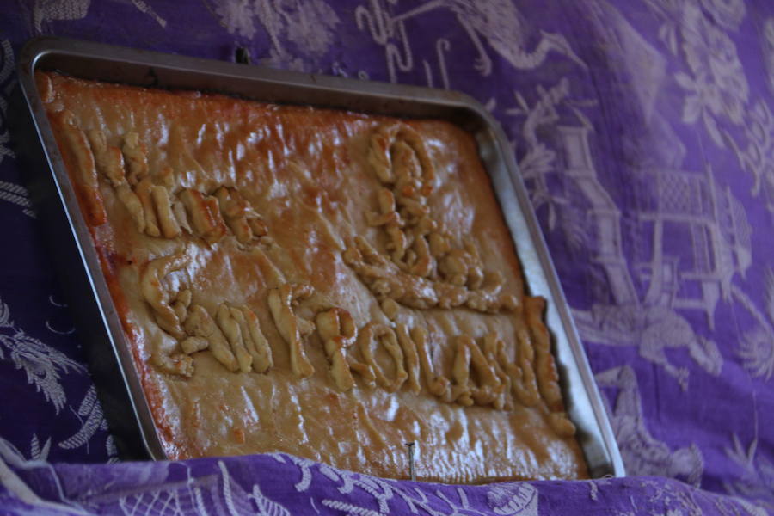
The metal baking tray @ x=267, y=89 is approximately 14.7 inches in width.
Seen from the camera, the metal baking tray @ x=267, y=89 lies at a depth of 40.6 inches.
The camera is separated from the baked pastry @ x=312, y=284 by 38.9 inches.
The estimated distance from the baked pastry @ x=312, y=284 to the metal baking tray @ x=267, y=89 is 5.9 inches.
